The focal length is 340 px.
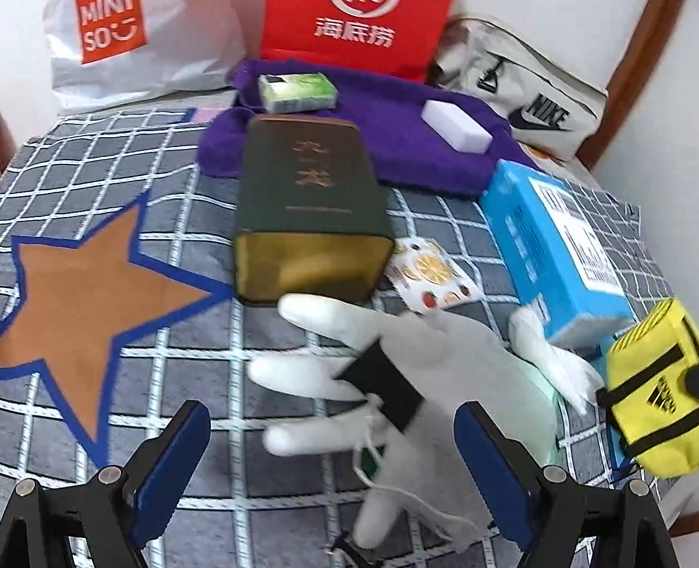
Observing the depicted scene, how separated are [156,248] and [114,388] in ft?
0.309

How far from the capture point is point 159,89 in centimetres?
29.3

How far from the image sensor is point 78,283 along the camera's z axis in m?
0.164

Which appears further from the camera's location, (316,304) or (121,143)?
(121,143)

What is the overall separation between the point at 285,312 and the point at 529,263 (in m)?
0.186

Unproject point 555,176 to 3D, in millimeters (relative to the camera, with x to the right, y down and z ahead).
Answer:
(317, -171, 429)

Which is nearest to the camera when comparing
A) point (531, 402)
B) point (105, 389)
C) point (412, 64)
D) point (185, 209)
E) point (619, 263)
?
point (105, 389)

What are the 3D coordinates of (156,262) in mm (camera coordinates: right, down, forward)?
(-120, -16, 186)

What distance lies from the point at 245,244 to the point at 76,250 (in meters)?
0.144

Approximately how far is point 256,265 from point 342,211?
0.050 m

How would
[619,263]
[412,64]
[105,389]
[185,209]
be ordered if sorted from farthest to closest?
[412,64]
[619,263]
[185,209]
[105,389]

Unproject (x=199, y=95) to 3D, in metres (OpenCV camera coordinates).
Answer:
(-0.176, -0.233, 0.332)

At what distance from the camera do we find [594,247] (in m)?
0.226

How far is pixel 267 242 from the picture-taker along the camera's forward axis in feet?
0.492

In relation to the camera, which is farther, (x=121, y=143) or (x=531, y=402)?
(x=121, y=143)

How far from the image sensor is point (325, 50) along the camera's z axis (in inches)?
14.04

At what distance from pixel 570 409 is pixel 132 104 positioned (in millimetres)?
527

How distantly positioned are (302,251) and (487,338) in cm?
12.5

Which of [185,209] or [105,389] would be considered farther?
[185,209]

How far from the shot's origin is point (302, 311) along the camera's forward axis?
17.5 centimetres

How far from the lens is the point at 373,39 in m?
0.348

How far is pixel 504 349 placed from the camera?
19.8 centimetres

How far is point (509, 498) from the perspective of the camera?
0.065 metres
